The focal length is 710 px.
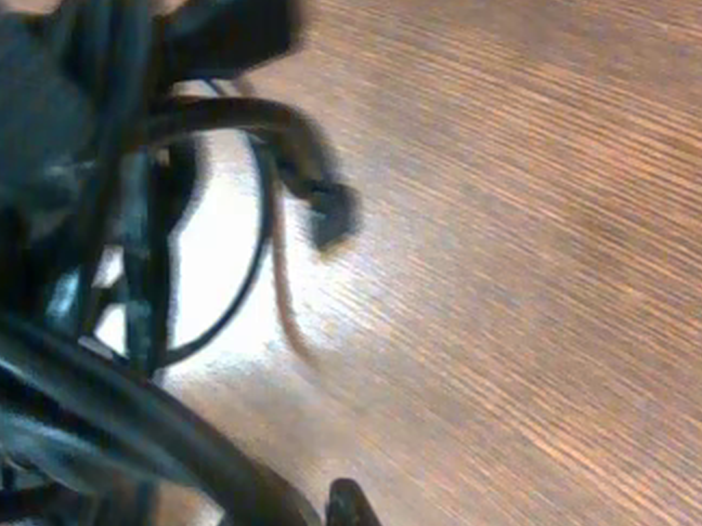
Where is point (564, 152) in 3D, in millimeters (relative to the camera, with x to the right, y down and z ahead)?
(70, -37, 236)

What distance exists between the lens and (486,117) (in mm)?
252

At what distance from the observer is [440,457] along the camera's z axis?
25.2 cm

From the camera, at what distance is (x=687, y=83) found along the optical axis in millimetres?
217

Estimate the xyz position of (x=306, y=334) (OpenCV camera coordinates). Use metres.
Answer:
(-0.019, 0.029, 0.289)

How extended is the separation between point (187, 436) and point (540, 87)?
19.8 centimetres

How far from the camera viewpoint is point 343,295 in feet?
0.920

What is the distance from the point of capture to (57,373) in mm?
80

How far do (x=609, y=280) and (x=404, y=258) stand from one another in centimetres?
7.4

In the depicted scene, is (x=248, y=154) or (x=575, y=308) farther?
(x=248, y=154)

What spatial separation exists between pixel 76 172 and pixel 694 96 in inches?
7.60

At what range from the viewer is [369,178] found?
278 mm

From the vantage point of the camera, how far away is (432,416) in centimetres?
25.6

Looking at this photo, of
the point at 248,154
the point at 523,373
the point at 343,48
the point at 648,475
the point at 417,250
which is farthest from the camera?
the point at 248,154

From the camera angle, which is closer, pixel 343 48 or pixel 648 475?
pixel 648 475

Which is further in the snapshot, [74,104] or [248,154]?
[248,154]

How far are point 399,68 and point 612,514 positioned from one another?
173 mm

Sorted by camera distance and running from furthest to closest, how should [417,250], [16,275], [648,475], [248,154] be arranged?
[248,154] > [417,250] > [648,475] > [16,275]

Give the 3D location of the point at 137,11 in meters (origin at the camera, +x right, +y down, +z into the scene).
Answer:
(-0.031, -0.037, 0.100)

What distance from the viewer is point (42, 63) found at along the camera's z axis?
87 millimetres

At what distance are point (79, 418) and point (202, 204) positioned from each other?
25.2 centimetres

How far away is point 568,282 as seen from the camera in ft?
0.762

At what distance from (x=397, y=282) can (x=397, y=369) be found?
0.032 metres
